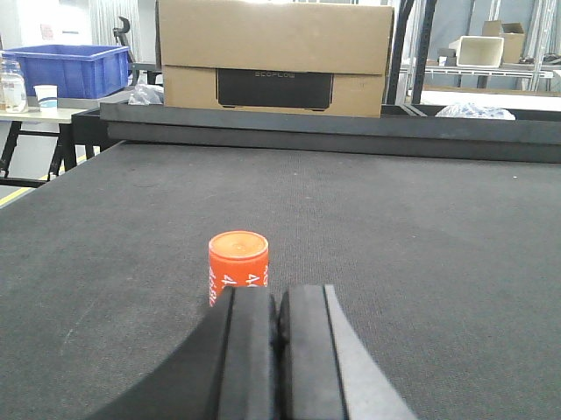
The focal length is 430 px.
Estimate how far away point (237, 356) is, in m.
0.09
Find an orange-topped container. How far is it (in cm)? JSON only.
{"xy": [238, 253], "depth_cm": 32.1}
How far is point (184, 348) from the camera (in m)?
0.09
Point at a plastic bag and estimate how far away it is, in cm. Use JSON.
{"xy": [458, 109], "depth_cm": 161.1}
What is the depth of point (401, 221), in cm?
59.0
